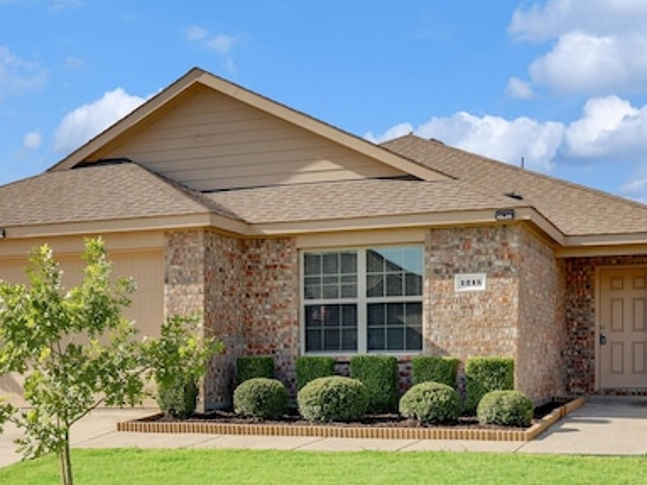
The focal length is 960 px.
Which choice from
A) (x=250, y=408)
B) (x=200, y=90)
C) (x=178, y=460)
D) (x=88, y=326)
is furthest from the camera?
(x=200, y=90)

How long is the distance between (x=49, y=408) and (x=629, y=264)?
13321 mm

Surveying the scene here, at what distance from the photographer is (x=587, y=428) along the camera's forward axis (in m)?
13.1

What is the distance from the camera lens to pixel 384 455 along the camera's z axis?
34.6ft

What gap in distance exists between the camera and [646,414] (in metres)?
14.7

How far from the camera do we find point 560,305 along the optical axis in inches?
716

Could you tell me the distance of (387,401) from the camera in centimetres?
1420

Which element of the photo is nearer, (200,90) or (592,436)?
(592,436)

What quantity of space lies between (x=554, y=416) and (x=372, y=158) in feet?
17.5

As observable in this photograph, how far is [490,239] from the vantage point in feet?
47.1

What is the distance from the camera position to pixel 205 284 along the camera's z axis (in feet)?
46.6

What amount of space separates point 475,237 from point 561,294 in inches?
181

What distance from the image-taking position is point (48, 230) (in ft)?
48.6

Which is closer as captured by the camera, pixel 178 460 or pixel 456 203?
pixel 178 460

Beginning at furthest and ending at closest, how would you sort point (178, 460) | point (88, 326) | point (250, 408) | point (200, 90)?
1. point (200, 90)
2. point (250, 408)
3. point (178, 460)
4. point (88, 326)

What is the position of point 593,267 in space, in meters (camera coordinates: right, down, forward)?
(5.04, 0.48, 18.46)

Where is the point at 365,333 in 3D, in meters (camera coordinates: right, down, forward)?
(0.65, 1.41, 15.00)

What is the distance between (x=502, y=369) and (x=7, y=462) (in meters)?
6.82

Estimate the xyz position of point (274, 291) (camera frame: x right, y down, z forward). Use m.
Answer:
(-0.79, 0.78, 15.39)

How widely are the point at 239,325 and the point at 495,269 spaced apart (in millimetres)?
4096

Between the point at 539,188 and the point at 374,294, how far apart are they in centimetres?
586

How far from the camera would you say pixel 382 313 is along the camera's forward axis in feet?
49.0

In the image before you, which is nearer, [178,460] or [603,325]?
[178,460]
